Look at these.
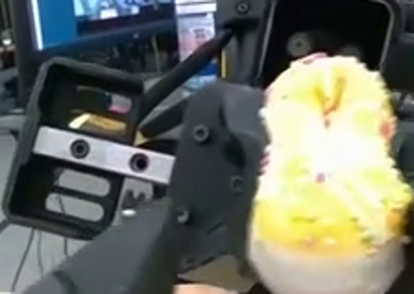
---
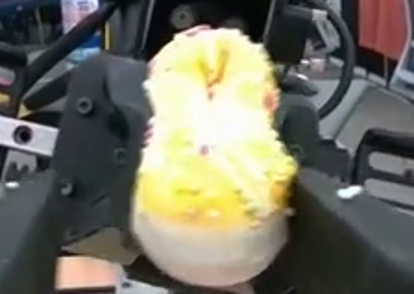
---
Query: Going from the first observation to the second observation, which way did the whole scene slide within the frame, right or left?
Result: left
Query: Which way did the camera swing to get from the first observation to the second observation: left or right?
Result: right
